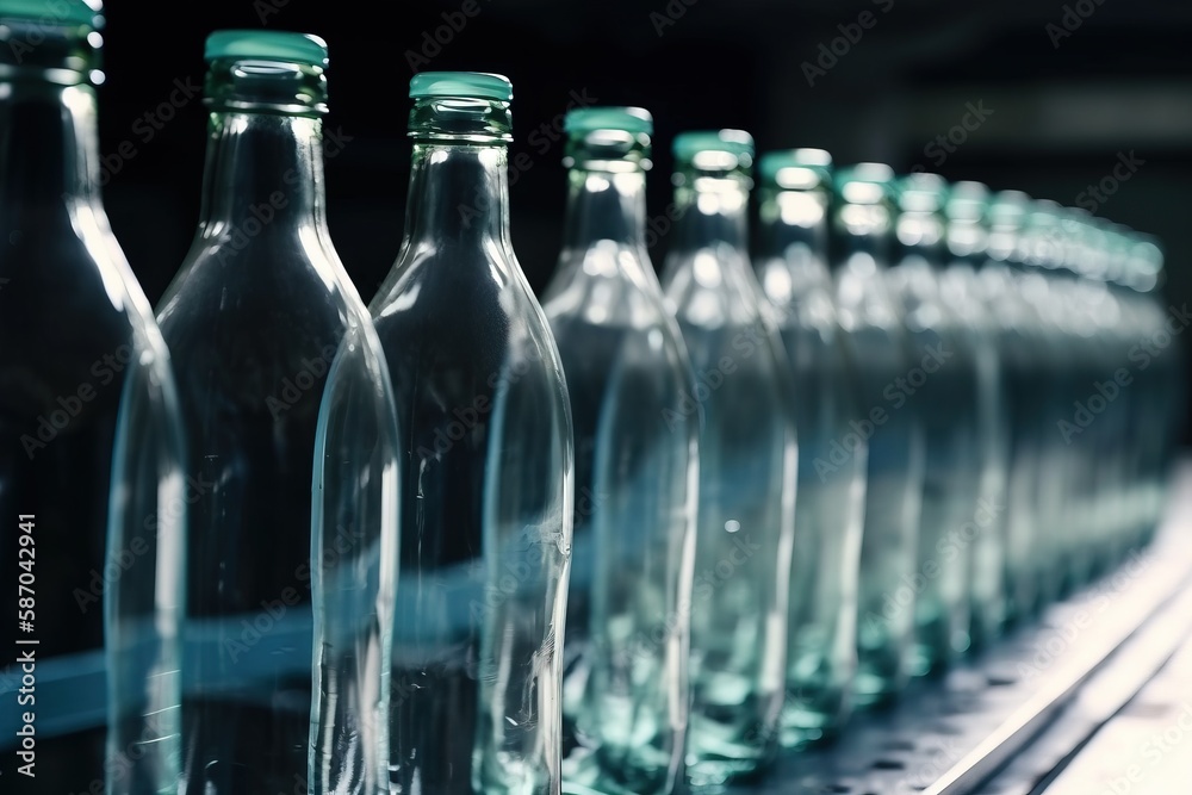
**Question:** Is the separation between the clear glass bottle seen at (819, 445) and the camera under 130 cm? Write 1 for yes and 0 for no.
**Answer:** 1

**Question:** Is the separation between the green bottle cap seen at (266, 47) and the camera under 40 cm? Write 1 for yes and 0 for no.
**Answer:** 0

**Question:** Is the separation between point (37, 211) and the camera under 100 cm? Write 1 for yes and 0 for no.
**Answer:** 1

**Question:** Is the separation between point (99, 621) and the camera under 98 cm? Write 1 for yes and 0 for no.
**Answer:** 1

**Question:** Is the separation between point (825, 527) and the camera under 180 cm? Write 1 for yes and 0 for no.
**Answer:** 1

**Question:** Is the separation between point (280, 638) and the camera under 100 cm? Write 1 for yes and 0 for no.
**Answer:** 1

